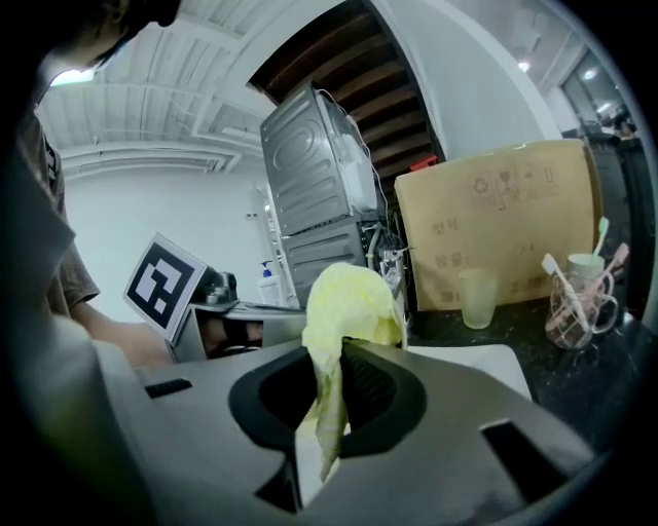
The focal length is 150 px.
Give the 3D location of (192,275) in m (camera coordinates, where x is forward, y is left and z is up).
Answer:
(0.090, 0.100, -0.012)

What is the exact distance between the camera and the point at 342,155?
0.66 metres

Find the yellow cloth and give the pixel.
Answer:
[350, 299]

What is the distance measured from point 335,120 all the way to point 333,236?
0.64 metres

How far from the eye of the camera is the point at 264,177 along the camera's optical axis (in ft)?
8.03

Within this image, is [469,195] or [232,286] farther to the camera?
[469,195]

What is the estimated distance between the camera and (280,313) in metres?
0.14

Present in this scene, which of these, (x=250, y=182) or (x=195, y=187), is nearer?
(x=195, y=187)

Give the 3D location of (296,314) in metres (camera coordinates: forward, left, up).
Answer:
(0.139, 0.032, -0.053)

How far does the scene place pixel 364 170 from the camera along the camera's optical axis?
731 millimetres

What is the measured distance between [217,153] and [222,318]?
2392 millimetres

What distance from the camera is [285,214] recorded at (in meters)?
0.85

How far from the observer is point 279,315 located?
127mm

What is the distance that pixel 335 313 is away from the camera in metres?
0.10

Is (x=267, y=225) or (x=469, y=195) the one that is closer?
(x=469, y=195)

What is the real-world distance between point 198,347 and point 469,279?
1.203 feet

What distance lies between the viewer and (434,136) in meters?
1.24
